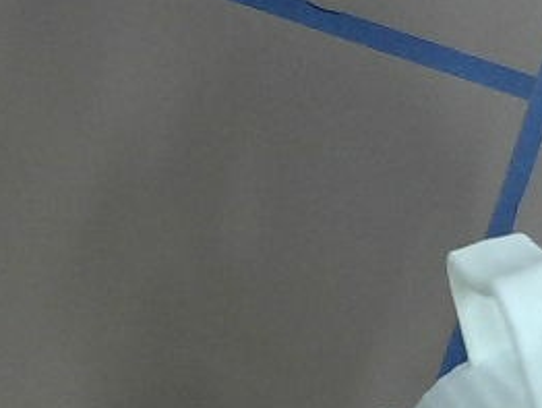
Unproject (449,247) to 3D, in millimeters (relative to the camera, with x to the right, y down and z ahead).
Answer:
(72, 17, 384)

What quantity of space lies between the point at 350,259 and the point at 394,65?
80 millimetres

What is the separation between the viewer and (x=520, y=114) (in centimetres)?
38.4

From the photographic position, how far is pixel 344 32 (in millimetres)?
388

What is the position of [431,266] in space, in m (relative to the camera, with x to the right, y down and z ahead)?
(0.065, 0.025, 0.385)

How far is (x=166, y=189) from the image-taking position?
39.0 cm

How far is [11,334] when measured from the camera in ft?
1.287

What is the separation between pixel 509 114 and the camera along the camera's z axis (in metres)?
0.384

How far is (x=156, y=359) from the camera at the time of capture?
0.390m

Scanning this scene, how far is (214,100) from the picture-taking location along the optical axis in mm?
390

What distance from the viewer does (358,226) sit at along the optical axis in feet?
1.268

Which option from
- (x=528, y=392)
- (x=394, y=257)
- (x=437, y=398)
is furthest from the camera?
(x=394, y=257)

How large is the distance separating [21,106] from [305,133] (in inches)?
4.41

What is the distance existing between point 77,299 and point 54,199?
1.59 inches

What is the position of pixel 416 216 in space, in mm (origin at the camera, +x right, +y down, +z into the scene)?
(59, 5, 385)

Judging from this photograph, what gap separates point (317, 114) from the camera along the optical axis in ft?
1.272

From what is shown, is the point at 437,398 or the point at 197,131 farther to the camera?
the point at 197,131

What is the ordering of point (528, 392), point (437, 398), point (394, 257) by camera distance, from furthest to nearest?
point (394, 257) > point (437, 398) > point (528, 392)

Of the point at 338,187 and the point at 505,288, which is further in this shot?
the point at 338,187

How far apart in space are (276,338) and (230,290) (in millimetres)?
27

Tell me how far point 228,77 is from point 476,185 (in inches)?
4.26

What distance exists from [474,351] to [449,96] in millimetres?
210

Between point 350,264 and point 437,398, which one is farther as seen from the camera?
point 350,264
